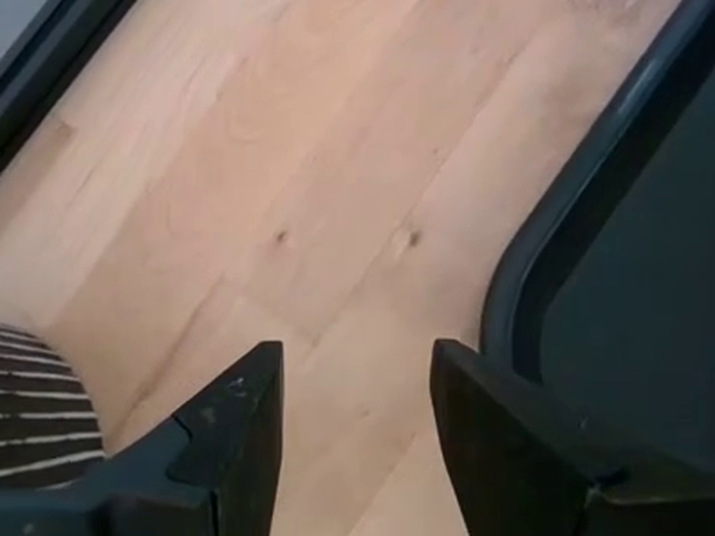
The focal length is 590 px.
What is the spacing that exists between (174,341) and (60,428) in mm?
50

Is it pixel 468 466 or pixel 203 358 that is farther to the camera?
pixel 203 358

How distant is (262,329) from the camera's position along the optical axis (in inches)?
8.47

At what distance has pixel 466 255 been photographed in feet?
0.703

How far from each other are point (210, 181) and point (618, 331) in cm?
15.9

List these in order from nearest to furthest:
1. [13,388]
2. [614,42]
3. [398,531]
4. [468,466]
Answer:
[468,466] → [13,388] → [398,531] → [614,42]

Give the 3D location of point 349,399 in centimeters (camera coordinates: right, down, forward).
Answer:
(-0.3, 4.7, 20.7)

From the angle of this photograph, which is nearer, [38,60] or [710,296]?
[710,296]

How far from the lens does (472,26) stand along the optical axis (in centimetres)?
23.4

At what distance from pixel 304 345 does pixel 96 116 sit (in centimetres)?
13.5

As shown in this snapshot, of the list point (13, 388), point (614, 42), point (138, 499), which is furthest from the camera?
point (614, 42)

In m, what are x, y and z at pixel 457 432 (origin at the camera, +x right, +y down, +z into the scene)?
(0.015, 0.025, 0.091)

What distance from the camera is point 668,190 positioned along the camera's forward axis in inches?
8.34

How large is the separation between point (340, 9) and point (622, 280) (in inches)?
5.96

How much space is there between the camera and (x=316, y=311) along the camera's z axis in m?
0.215

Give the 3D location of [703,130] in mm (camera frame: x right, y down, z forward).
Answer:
(121, -48, 215)

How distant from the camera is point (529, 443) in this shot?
0.068 meters

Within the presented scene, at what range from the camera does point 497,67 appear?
22.9 cm

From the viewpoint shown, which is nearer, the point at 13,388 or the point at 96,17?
the point at 13,388

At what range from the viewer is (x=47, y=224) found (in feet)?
0.763

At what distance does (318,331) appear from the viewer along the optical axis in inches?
8.39

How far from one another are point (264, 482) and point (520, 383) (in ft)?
0.128

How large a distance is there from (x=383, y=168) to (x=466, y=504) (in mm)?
153
